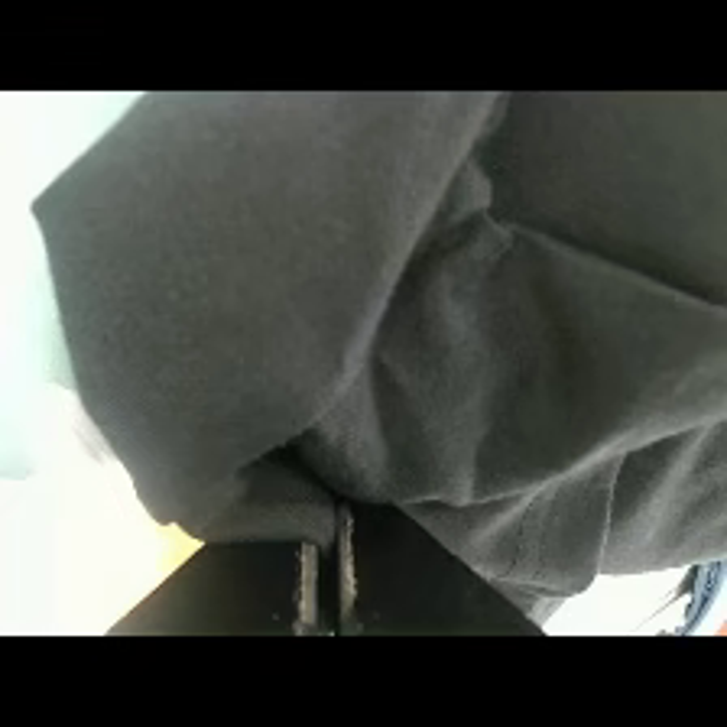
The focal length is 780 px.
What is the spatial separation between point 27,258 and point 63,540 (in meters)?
0.06

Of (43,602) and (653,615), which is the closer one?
(43,602)

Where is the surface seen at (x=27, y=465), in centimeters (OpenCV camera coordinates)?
(-5.4, 1.6, 13.6)

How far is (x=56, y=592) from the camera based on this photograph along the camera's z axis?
0.509 ft

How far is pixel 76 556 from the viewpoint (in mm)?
154

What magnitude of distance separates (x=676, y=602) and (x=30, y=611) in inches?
25.00

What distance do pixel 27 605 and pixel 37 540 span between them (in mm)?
16

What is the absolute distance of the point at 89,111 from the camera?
0.372 feet

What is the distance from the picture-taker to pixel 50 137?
0.11 metres

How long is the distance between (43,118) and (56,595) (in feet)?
0.31

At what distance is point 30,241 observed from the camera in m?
0.12

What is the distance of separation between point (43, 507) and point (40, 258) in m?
0.05

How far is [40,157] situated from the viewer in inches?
4.41

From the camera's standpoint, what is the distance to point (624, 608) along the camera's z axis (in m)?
0.55

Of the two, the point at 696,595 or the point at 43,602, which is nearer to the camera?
the point at 43,602

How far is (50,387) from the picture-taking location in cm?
13.0

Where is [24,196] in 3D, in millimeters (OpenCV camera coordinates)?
(-45, -26, 113)

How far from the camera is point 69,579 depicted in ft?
0.51

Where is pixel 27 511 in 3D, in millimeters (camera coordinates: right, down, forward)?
(-56, 24, 141)

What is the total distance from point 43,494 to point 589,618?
0.42m
